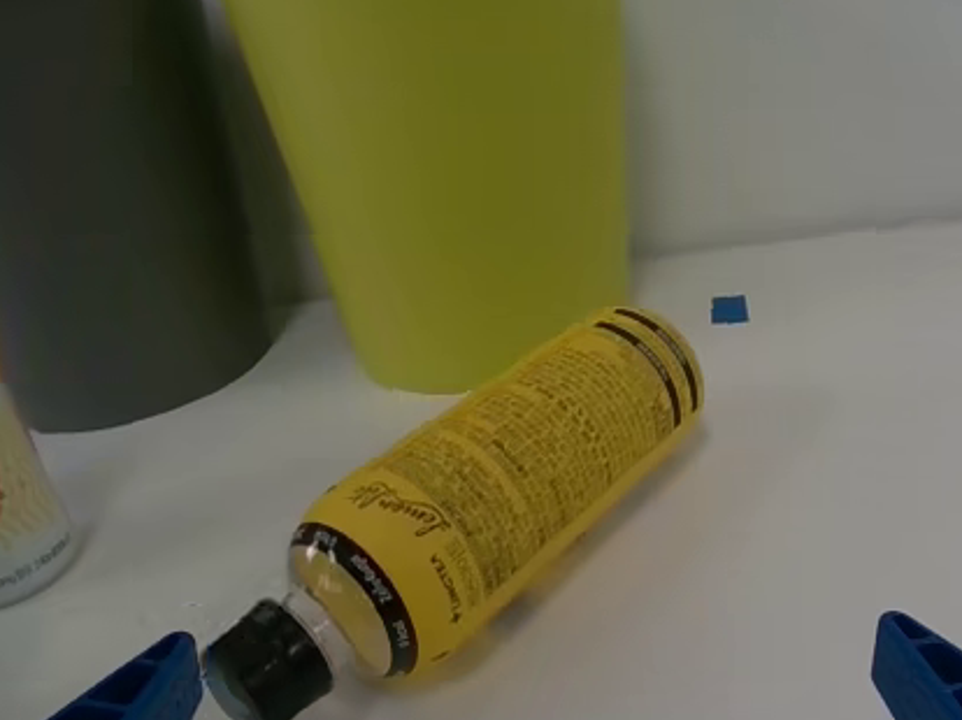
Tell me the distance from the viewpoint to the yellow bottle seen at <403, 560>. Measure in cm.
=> 25 cm
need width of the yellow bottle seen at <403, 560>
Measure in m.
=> 0.06 m
